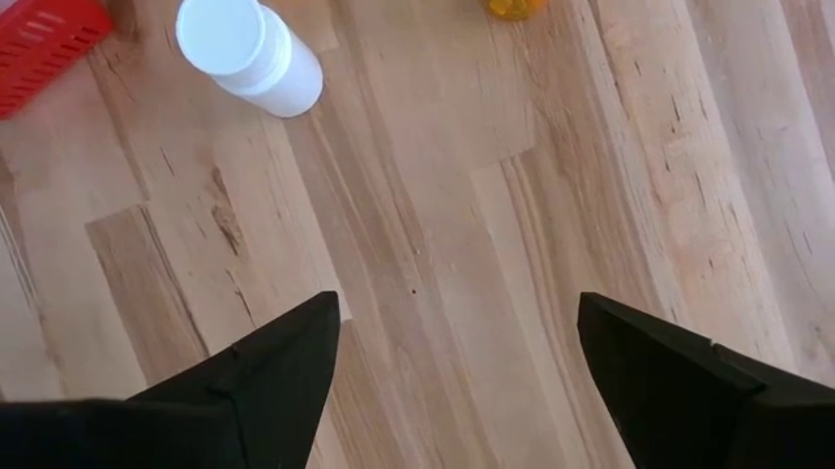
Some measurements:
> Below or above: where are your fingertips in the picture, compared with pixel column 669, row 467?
above
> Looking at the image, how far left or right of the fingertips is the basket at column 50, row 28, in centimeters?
left 19.3 cm
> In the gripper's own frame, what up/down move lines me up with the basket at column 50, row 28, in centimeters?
up 7.9 cm
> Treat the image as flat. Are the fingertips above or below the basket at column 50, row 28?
below
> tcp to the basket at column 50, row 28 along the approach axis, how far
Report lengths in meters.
about 0.131 m
